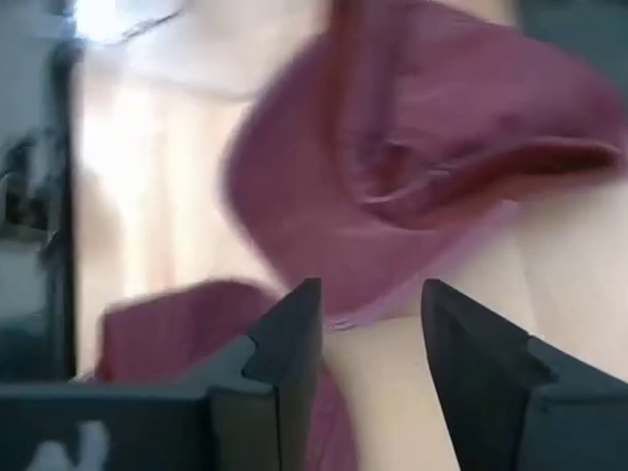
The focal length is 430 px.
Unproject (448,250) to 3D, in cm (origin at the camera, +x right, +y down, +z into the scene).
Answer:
(7.5, 0.8, 23.4)

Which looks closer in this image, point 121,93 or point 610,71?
point 610,71

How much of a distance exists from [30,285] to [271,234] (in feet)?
0.75

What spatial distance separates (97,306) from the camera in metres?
0.34

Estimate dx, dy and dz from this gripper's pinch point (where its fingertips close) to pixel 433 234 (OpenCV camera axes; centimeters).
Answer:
(5.3, -1.9, 13.3)

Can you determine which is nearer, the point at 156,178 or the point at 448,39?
the point at 448,39

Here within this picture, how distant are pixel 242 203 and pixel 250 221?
13 mm

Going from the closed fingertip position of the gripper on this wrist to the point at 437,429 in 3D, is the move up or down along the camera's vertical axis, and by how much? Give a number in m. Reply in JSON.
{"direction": "down", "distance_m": 0.096}

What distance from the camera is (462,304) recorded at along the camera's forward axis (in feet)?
0.28

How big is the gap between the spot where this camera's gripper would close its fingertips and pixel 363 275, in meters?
0.15

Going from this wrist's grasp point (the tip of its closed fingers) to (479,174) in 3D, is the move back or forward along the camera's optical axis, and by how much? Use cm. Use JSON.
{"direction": "forward", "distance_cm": 12.9}

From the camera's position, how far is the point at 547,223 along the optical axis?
24.3 cm

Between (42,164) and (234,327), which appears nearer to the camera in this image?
(234,327)

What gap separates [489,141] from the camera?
23.2 cm

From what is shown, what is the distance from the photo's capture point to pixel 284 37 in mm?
327

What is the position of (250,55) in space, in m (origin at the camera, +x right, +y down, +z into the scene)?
(-0.049, -0.141, 0.335)

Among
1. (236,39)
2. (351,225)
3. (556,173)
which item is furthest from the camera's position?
(236,39)

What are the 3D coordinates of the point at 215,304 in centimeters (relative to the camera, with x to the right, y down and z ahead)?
(-6.2, 4.3, 27.2)

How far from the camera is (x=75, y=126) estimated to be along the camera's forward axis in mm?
391

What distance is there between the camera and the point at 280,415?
0.211 ft

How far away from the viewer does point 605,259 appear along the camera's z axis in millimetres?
230

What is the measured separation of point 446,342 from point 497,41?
0.21 m

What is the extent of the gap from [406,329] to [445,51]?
0.555 ft

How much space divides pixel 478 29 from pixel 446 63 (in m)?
0.03

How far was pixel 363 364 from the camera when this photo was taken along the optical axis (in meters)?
0.27

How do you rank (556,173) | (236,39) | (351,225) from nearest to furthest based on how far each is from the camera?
1. (556,173)
2. (351,225)
3. (236,39)
